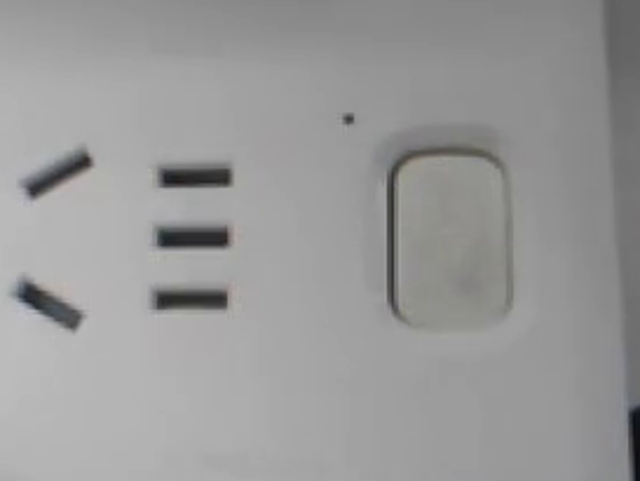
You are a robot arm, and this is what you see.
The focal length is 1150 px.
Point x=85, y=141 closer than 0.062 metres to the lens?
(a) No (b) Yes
(a) No

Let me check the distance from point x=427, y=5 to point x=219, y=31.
0.022 metres

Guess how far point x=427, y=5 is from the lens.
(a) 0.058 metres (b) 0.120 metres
(b) 0.120 metres

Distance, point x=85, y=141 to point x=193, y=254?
0.017 metres

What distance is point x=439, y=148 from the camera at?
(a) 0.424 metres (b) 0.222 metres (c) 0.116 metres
(c) 0.116 metres

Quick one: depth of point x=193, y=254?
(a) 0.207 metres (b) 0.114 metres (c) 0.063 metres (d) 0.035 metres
(b) 0.114 metres

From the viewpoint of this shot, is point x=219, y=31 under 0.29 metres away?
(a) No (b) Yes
(b) Yes

